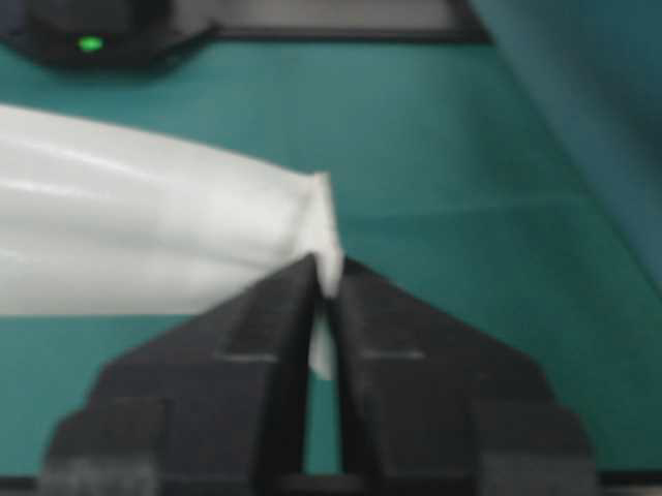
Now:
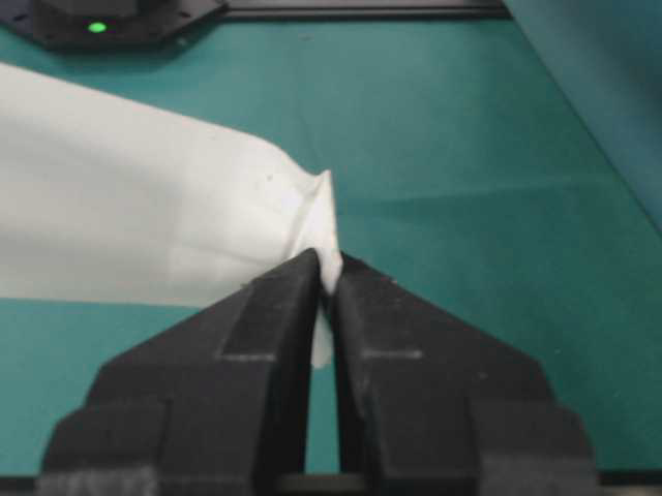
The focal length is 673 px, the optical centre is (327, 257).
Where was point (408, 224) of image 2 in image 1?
[393, 241]
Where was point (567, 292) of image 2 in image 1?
[546, 308]
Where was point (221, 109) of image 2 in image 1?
[213, 125]
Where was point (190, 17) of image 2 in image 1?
[182, 34]
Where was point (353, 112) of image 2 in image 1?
[340, 131]
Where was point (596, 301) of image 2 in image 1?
[573, 317]
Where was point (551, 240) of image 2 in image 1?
[531, 258]
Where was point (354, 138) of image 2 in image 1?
[341, 157]
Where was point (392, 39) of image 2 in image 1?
[378, 61]
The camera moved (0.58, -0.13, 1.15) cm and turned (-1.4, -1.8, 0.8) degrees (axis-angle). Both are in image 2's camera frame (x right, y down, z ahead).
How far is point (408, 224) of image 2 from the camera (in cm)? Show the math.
Match in image 1: (393, 241)
Lens distortion: small
Without the rotation = (393, 241) rotated by (1.4, 1.8, -0.8) degrees = (414, 223)
Disparity in x = 414 − 408 = 6 px, too small to triangulate
Estimated depth ≈ 40.6 cm
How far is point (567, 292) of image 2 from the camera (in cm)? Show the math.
Match in image 1: (546, 308)
Lens distortion: small
Without the rotation = (546, 308) rotated by (1.4, 1.8, -0.8) degrees = (570, 289)
Disparity in x = 570 − 567 = 3 px, too small to triangulate
Estimated depth ≈ 37.4 cm
